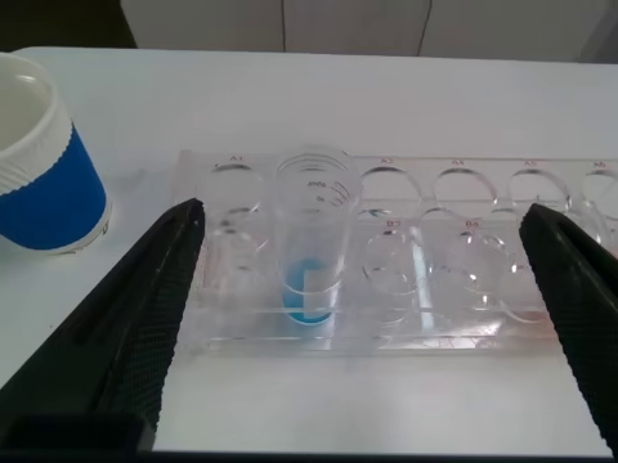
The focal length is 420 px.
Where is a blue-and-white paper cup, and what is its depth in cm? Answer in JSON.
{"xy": [9, 154], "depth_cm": 17.6}
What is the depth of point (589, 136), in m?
0.312
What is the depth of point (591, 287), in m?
0.088
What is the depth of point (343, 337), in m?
0.230
